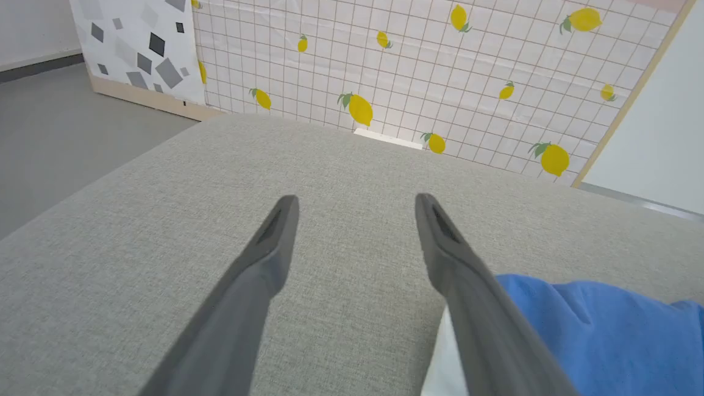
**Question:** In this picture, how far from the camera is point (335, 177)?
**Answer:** 32.0 centimeters.

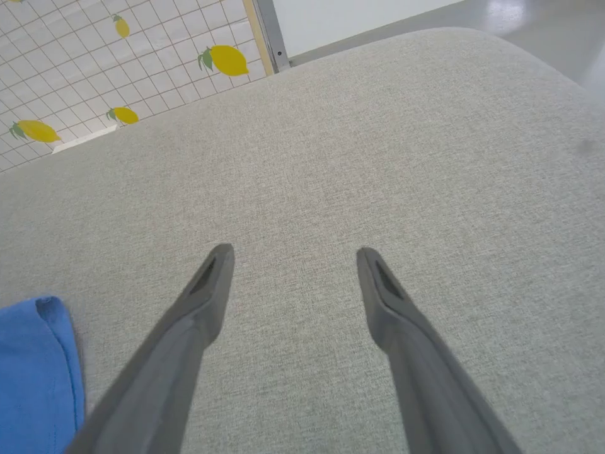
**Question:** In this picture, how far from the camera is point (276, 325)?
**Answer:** 18.7 centimeters.

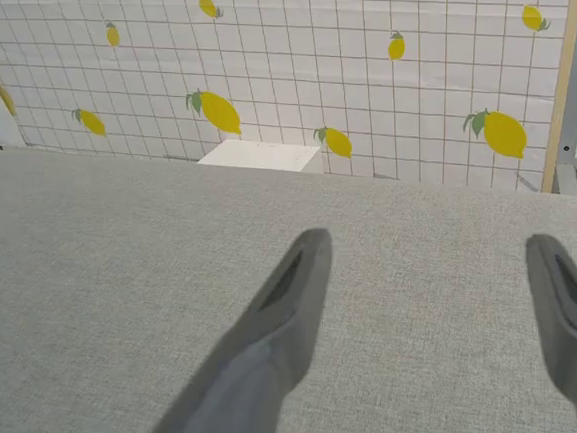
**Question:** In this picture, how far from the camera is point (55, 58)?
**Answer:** 117.1 centimeters.

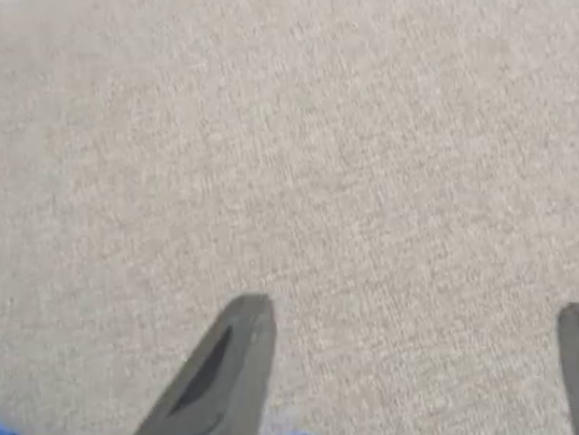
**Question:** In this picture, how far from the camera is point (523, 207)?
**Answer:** 23.2 centimeters.

